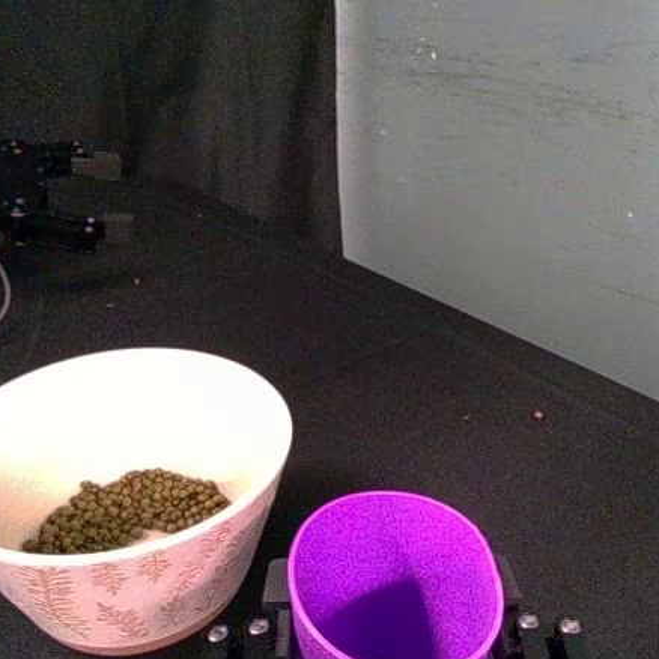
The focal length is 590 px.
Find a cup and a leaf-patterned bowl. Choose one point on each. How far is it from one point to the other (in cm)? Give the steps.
Cup: at (393, 575), depth ~ 15.9 cm
Leaf-patterned bowl: at (95, 417), depth ~ 27.9 cm
Gap in the image plane ~ 13.5 cm
Depth gap = 27.9 - 15.9 = 12.0 cm
Distance = sqrt(gap in the image plane**2 + depth gap**2) = sqrt(13.5**2 + 12.0**2) = 18.1 cm
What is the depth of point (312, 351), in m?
0.454
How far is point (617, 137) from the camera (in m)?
0.658
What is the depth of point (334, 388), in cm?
41.2
